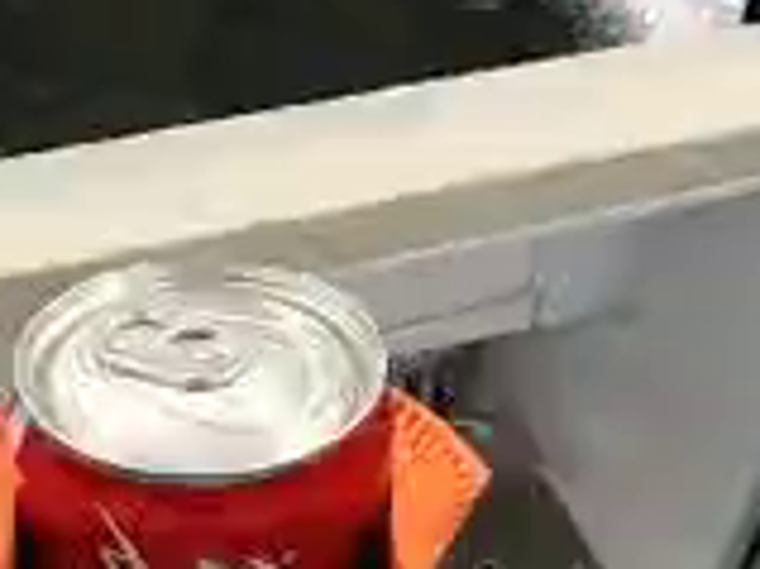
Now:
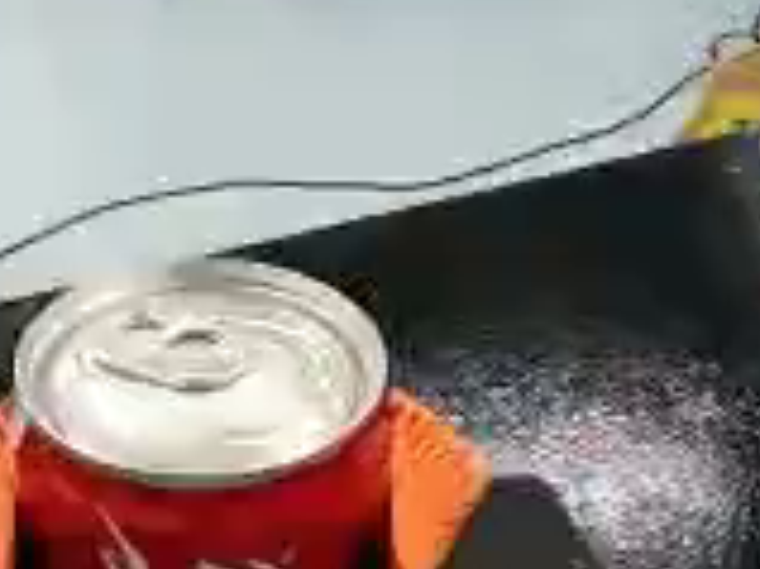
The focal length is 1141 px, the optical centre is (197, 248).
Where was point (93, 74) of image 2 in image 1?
out of view
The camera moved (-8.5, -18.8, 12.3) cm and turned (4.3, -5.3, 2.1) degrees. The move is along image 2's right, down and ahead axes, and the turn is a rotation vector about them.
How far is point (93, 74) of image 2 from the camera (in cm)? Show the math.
In image 1: out of view, so can't triangulate
Estimated depth ≈ 242.9 cm
